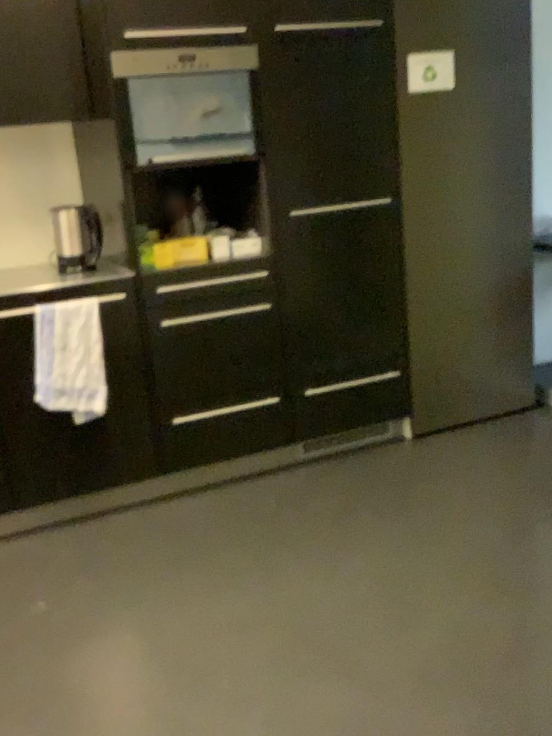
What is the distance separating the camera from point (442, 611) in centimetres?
280

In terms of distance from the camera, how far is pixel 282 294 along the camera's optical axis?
3.88 meters

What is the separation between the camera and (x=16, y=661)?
2709 millimetres

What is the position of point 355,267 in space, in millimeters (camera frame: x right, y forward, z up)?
(323, 3997, 408)

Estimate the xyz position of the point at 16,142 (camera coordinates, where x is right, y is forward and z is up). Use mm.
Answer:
(-1018, 3912, 881)

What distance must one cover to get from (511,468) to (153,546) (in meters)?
1.41

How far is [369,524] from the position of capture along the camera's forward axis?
3.42 meters

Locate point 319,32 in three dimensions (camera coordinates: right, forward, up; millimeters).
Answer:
(162, 3718, 1253)

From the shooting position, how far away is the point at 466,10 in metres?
3.95

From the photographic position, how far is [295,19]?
12.0 ft

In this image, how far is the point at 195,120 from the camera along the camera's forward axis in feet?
11.7

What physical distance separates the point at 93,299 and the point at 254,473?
97cm

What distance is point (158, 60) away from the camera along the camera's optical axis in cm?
348

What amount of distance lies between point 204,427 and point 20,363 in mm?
765

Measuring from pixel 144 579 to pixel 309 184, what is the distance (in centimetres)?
164

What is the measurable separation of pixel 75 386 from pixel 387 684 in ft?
5.42

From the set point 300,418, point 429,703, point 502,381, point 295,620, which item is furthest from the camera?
point 502,381

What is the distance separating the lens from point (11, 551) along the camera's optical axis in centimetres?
341

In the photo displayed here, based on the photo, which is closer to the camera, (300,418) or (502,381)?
(300,418)

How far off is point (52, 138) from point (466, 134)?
1.68 m

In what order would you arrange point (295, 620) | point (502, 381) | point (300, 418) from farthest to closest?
point (502, 381)
point (300, 418)
point (295, 620)

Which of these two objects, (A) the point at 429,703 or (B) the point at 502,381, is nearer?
(A) the point at 429,703

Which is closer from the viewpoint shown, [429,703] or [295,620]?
[429,703]
